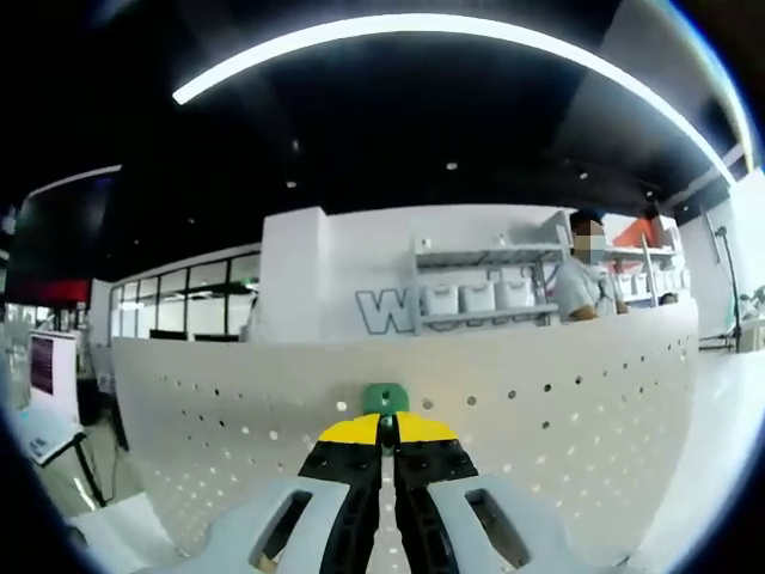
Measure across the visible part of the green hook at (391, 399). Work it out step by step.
Real span ≈ 2.5 cm
Edge pixels: (362, 399), (409, 399)
Span in the image = 409 - 362 = 47 px
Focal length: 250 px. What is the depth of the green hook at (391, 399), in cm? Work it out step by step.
Distance = focal length * real span / span in the image = 250 * 2.5 / 47 = 13.3 cm
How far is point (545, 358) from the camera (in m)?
0.13
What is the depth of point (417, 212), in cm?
276.2
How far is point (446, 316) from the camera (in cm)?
197.1
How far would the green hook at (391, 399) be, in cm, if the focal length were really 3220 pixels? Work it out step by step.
Distance = focal length * real span / span in the image = 3220 * 2.5 / 47 = 171.3 cm
